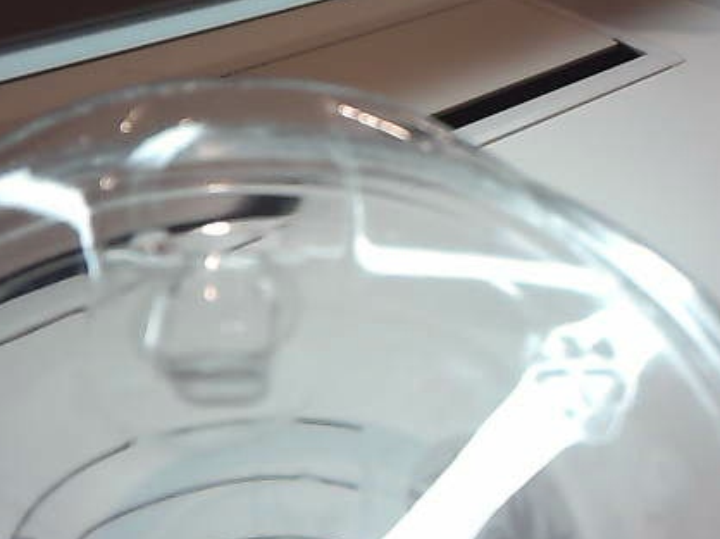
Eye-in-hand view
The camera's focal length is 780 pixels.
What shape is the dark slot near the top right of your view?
Long and narrow

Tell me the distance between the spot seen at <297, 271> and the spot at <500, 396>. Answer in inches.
2.8 inches or so.

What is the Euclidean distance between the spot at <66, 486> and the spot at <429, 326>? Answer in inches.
I'd say 4.0 inches.

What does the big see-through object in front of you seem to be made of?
It seems to be made of clear plastic or glass.

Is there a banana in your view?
No, there is no banana in view.

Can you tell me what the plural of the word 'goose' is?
Geese

